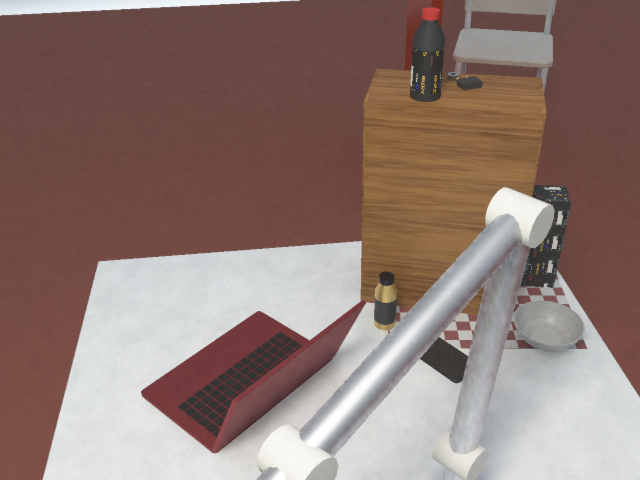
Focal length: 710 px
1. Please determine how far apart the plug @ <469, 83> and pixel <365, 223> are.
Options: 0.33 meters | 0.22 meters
0.33 meters
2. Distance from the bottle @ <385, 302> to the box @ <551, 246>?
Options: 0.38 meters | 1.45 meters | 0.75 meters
0.38 meters
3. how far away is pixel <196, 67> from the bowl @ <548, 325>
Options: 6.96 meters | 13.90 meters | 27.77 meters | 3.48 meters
3.48 meters
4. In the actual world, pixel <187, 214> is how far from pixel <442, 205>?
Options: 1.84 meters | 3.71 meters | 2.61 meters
1.84 meters
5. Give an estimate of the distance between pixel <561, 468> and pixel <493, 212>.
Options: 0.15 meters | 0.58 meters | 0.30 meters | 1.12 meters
0.58 meters
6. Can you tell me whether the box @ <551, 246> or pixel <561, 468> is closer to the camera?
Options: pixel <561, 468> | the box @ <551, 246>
pixel <561, 468>
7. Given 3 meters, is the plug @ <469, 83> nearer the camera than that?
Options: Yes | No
Yes
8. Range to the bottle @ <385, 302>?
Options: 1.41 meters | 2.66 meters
1.41 meters
